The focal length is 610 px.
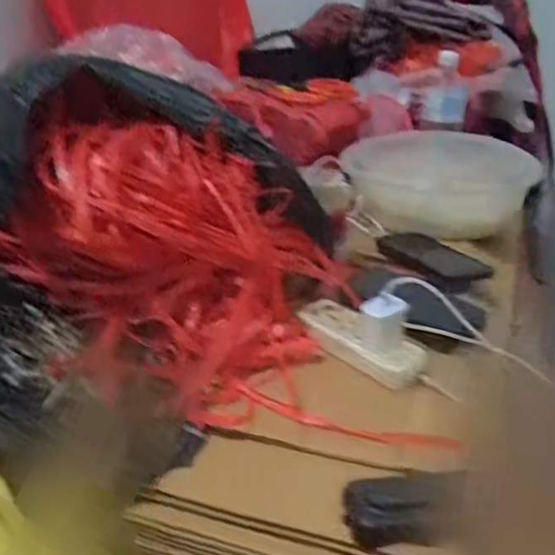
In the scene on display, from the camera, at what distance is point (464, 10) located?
4.524 ft

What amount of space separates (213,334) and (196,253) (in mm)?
78

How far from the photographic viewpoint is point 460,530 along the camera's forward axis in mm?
419

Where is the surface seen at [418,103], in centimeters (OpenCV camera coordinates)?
(27.4, -34.0, 118.6)

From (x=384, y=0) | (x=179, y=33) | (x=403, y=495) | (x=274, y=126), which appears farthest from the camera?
(x=179, y=33)

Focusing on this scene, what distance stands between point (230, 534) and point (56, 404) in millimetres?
175

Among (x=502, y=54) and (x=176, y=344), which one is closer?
(x=176, y=344)

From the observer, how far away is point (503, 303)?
0.807 metres

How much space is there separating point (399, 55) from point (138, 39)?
1.709ft

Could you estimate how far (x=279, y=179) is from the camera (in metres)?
0.650

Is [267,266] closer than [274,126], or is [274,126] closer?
[267,266]

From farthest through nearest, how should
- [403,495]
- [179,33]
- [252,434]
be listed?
1. [179,33]
2. [252,434]
3. [403,495]

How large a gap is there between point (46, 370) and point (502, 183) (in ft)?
2.267

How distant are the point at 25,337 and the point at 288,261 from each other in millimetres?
255

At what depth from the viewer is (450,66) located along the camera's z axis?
47.29 inches

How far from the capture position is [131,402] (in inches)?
21.59

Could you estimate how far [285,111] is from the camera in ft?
3.479

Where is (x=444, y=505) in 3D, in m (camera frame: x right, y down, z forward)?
(0.117, 0.160, 0.427)

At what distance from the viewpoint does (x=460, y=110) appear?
127.0 centimetres

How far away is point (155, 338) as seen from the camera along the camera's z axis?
0.566 meters

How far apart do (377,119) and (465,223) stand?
1.190ft

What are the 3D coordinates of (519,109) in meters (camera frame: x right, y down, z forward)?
(0.552, -0.383, 1.385)
